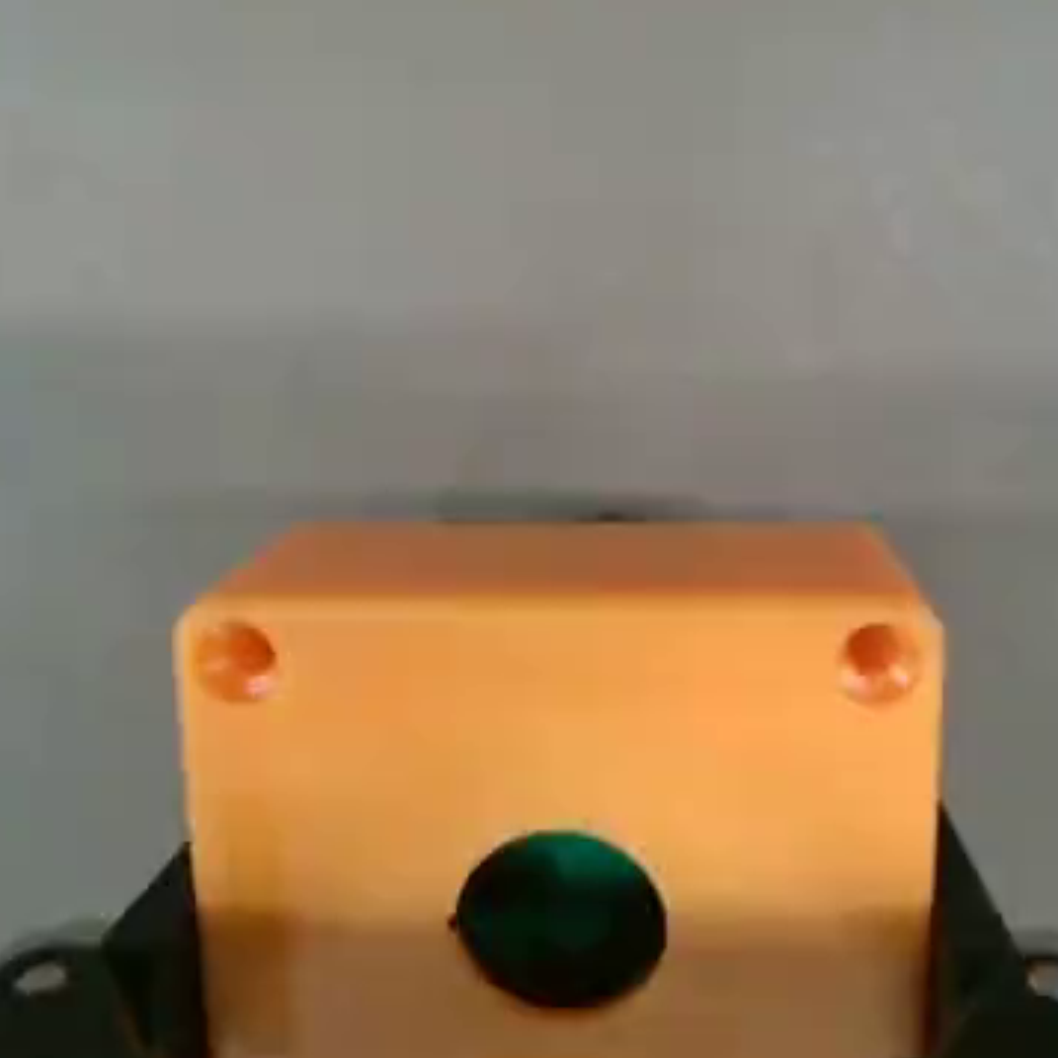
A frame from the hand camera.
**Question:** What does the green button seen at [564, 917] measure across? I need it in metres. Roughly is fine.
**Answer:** 0.02 m

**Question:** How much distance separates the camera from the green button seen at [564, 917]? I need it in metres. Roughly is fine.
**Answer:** 0.12 m

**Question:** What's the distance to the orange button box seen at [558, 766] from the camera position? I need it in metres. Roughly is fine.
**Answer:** 0.12 m

